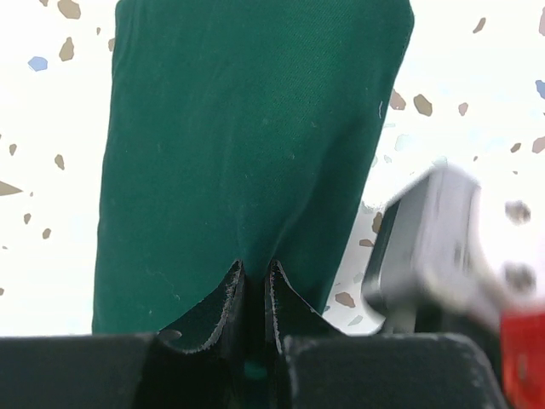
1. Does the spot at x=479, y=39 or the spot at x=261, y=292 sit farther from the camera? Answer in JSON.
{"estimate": "spot at x=479, y=39"}
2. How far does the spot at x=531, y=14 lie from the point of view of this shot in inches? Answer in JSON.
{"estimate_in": 10.4}
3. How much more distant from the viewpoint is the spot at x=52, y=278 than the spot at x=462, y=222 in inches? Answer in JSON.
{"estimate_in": 8.5}
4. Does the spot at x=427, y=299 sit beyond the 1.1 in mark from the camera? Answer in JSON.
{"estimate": true}
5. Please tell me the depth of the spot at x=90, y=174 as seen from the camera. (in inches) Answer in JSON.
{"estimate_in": 10.9}
